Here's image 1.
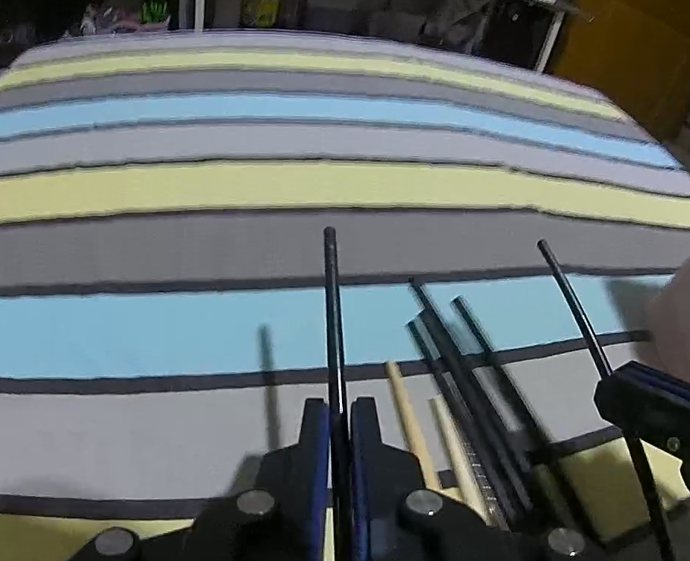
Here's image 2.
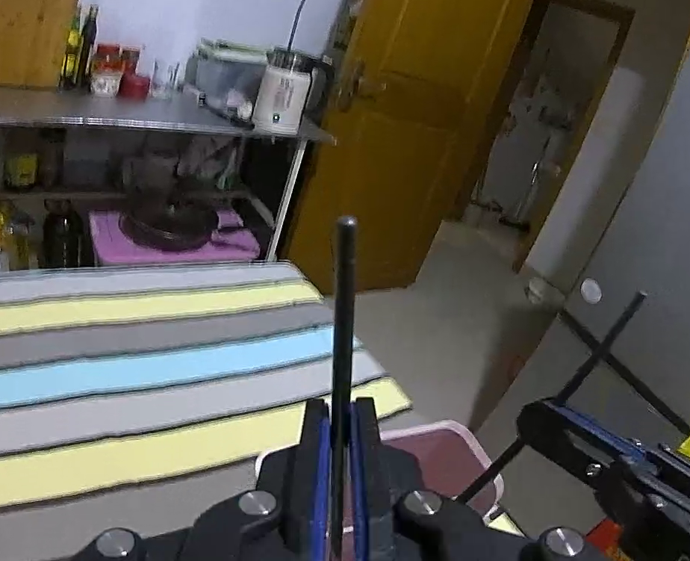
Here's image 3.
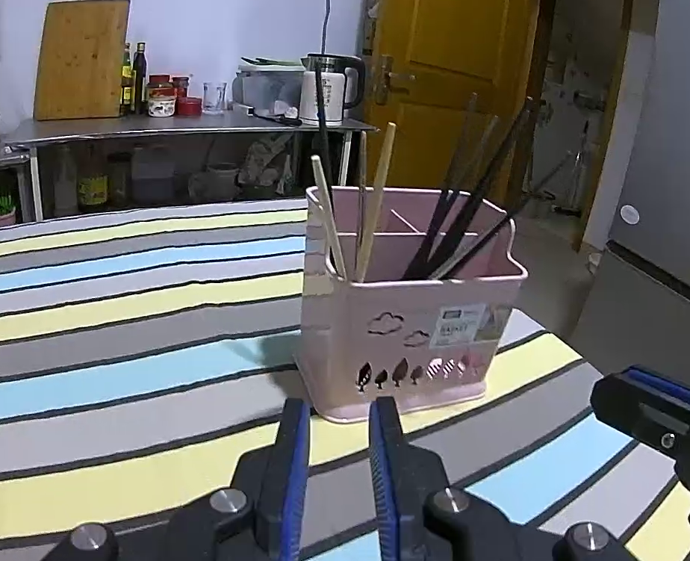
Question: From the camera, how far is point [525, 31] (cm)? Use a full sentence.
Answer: Seen from the camera, point [525, 31] lies at a depth of 176.2 centimeters.

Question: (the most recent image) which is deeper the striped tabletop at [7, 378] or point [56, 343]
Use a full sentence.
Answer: Of the striped tabletop at [7, 378] and point [56, 343], the camera is farther from point [56, 343].

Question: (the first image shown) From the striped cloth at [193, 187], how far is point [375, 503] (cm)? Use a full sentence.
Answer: The striped cloth at [193, 187] and point [375, 503] are 21.9 centimeters apart.

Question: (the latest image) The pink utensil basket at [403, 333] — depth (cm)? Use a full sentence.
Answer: The pink utensil basket at [403, 333] has a depth from the camera of 29.5 centimeters.

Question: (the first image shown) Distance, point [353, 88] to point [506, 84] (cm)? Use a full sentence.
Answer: The estimated distance from point [506, 84] to point [353, 88] is 20.7 centimeters.

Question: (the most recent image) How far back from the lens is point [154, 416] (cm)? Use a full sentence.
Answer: Along the camera's viewing axis, point [154, 416] is 28.8 centimeters out.

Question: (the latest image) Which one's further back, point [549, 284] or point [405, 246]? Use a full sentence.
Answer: Of point [549, 284] and point [405, 246], the more remote from the camera is point [549, 284].

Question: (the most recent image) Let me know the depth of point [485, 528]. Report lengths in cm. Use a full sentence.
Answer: In camera coordinates, point [485, 528] has a depth of 6.9 centimeters.

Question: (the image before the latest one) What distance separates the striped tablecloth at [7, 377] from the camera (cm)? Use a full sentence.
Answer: The striped tablecloth at [7, 377] has a depth from the camera of 33.7 centimeters.

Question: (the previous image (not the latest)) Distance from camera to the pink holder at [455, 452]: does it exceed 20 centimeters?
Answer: Yes.

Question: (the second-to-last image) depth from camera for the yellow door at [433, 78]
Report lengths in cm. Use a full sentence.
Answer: The range from the camera to the yellow door at [433, 78] is 156.9 centimeters.

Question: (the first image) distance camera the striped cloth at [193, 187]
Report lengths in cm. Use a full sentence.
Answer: The depth at the striped cloth at [193, 187] is 25.1 centimeters.

